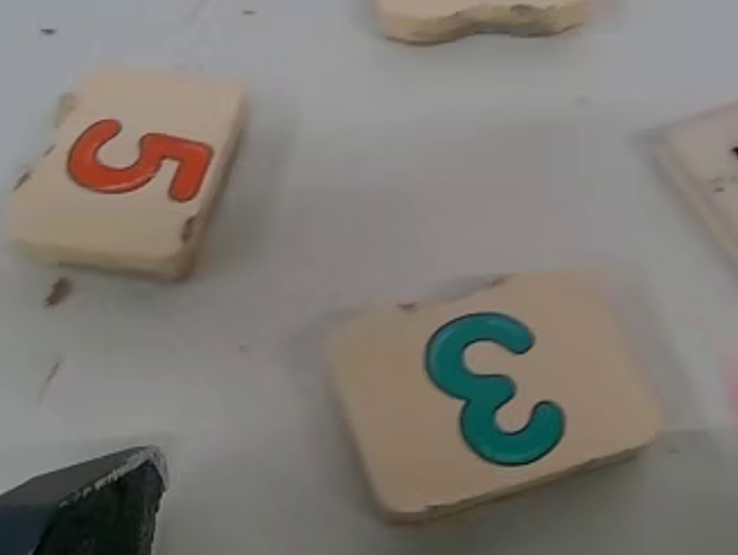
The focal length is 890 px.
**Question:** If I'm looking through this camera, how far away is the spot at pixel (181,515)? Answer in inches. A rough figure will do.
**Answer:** Approx. 4 in

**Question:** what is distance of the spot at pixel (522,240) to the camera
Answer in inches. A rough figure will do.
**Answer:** Approx. 5 in

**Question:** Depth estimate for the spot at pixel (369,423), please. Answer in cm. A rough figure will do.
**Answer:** Approx. 11 cm

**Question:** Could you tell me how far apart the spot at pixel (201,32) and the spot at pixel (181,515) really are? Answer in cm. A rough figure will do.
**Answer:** Approx. 9 cm

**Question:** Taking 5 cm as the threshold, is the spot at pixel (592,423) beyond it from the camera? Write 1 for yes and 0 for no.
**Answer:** 1

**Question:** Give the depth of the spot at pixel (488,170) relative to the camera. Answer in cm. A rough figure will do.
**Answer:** Approx. 13 cm

